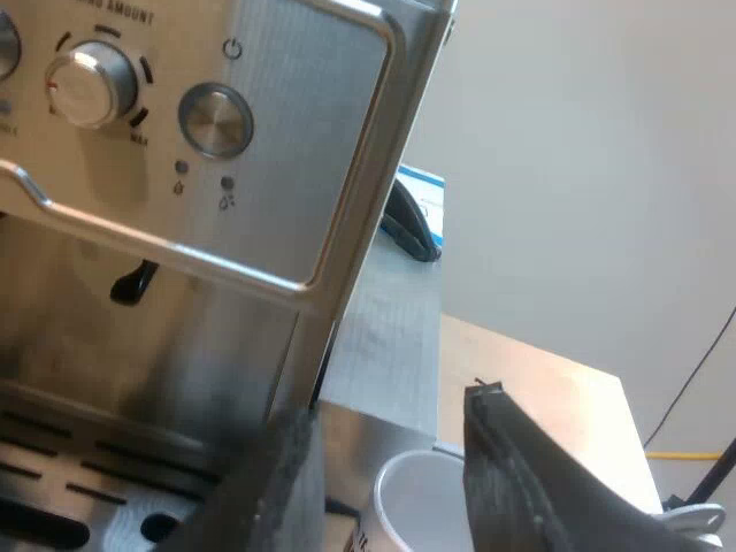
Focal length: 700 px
Q1. I need to know which is nearer the camera, the point at (71, 106) or the plain off-white wall at (575, 171). Tell me briefly.
A1. The point at (71, 106), by the look of it.

Q2. How far from the camera would you say the half-hidden mug at (416, 504) is? Tell me briefly.
A2. Close to 15.2 in.

Q3. Distance of the plain off-white wall at (575, 171) relative to the brushed-steel espresso machine at (231, 171)? Tell me briefly.
A3. Roughly 33.2 in in a straight line.

Q4. Please tell me the depth of the brushed-steel espresso machine at (231, 171) as seen from the camera. Answer in a sentence.
A4. The brushed-steel espresso machine at (231, 171) sits about 7.7 in away.

Q5. Compare the point at (604, 382) with the point at (133, 276): which one is closer to the camera? Tell me briefly.
A5. Going with the point at (133, 276).

Q6. Between the point at (14, 41) and the point at (444, 84), which is at greater depth? Answer in a sentence.
A6. It would be the point at (444, 84).

Q7. Depth of the point at (698, 152) from the viewer? Tell me briefly.
A7. 36.8 in from the camera.

Q8. depth of the point at (613, 309)
Answer in a sentence.
A8. That's 41.6 in.

